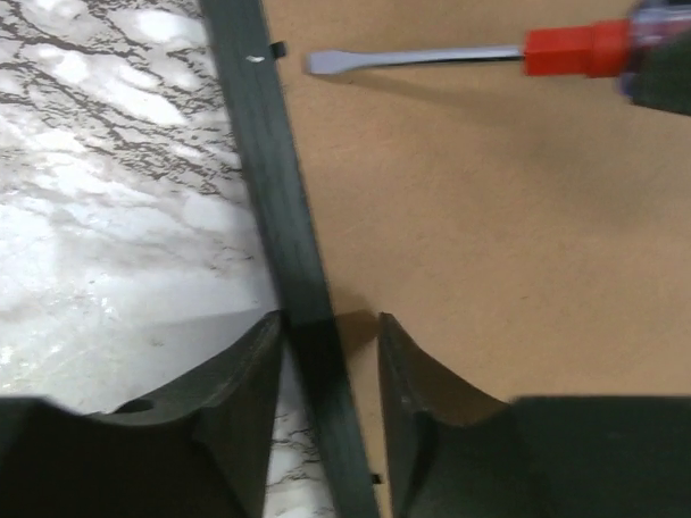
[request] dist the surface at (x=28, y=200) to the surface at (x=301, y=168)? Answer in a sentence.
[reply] Going straight from the surface at (x=28, y=200) to the surface at (x=301, y=168) covers 3.1 inches.
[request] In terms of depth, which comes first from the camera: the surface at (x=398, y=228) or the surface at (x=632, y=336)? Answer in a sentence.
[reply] Of the surface at (x=398, y=228) and the surface at (x=632, y=336), the camera is closer to the surface at (x=398, y=228).
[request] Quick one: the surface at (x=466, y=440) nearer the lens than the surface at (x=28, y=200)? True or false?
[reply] true
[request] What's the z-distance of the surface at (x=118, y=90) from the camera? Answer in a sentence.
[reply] From where the picture was taken, the surface at (x=118, y=90) is about 5.0 inches away.
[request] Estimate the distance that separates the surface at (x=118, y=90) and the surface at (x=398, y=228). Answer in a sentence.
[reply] The distance separating the surface at (x=118, y=90) and the surface at (x=398, y=228) is roughly 3.8 inches.
